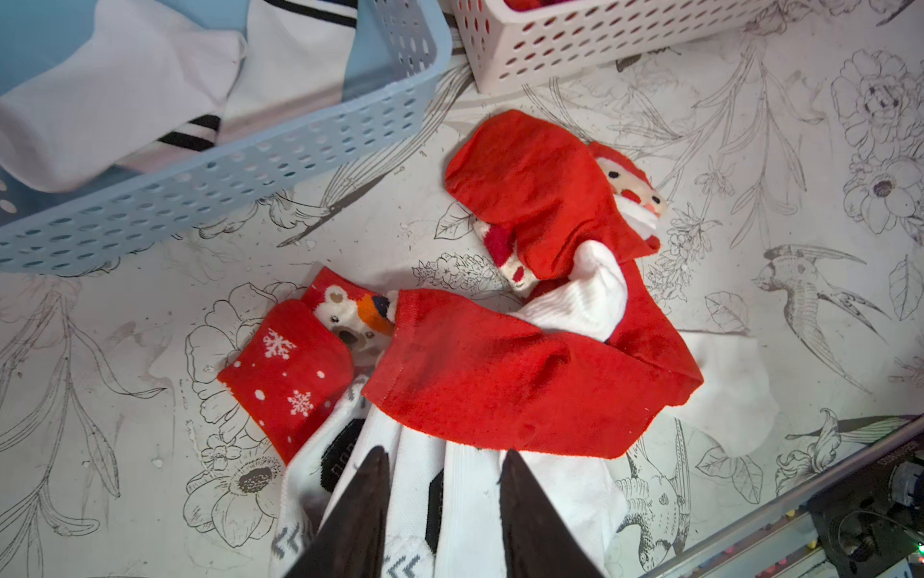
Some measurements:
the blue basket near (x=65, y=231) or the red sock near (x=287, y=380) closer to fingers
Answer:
The red sock
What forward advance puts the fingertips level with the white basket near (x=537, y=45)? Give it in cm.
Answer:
20 centimetres
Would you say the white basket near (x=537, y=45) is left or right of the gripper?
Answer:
Right
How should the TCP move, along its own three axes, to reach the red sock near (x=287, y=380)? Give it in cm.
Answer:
Left by 10 centimetres, down by 6 centimetres, forward by 10 centimetres
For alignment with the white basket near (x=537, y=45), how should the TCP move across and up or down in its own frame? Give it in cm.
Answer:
Right by 6 centimetres, up by 12 centimetres
